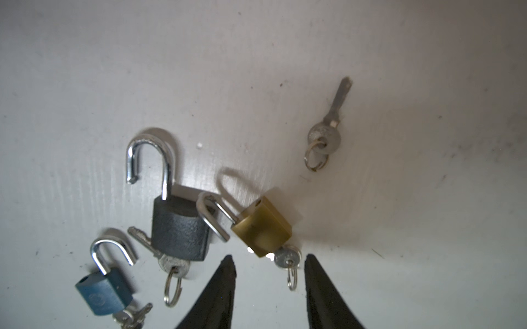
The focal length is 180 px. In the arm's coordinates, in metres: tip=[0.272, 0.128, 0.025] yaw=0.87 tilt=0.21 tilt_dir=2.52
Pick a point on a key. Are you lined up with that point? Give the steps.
Key: at (286, 258)
Where the gripper would land: (268, 252)
Error right in the picture ≈ 0.011 m
Error up in the picture ≈ -0.009 m
Picture right, in the arm's axes = (cos(yaw), sin(yaw)) = (cos(0.87), sin(0.87)) = (0.645, 0.764)
Picture up, in the arm's axes = (-sin(yaw), cos(yaw)) = (-0.764, 0.645)
Move = error right · picture right + error up · picture up = 0.011 · (0.645, 0.764) + (-0.009) · (-0.764, 0.645) = (0.014, 0.003) m
Goal = tip + move = (0.272, 0.128) + (0.014, 0.003) = (0.286, 0.131) m
Length of the move = √(0.014² + 0.003²) = 0.014 m
Lined up (within 0.02 m)? 0.014 < 0.02, so yes
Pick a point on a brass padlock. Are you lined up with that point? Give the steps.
Brass padlock: at (262, 225)
Where the gripper would land: (268, 252)
Error right in the picture ≈ -0.004 m
Error up in the picture ≈ 0.017 m
Picture right, in the arm's axes = (cos(yaw), sin(yaw)) = (cos(0.87), sin(0.87)) = (0.645, 0.764)
Picture up, in the arm's axes = (-sin(yaw), cos(yaw)) = (-0.764, 0.645)
Move = error right · picture right + error up · picture up = -0.004 · (0.645, 0.764) + 0.017 · (-0.764, 0.645) = (-0.016, 0.008) m
Goal = tip + move = (0.272, 0.128) + (-0.016, 0.008) = (0.256, 0.136) m
Length of the move = √((-0.016)² + 0.008²) = 0.018 m
Lined up (within 0.02 m)? 0.018 < 0.02, so yes
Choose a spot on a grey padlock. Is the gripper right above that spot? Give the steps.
Grey padlock: at (180, 230)
Where the gripper would land: (268, 252)
Error right in the picture ≈ -0.046 m
Error up in the picture ≈ 0.015 m
Picture right, in the arm's axes = (cos(yaw), sin(yaw)) = (cos(0.87), sin(0.87)) = (0.645, 0.764)
Picture up, in the arm's axes = (-sin(yaw), cos(yaw)) = (-0.764, 0.645)
Move = error right · picture right + error up · picture up = -0.046 · (0.645, 0.764) + 0.015 · (-0.764, 0.645) = (-0.041, -0.025) m
Goal = tip + move = (0.272, 0.128) + (-0.041, -0.025) = (0.231, 0.103) m
Length of the move = √((-0.041)² + (-0.025)²) = 0.048 m
Lined up (within 0.02 m)? 0.048 ≥ 0.02, so no
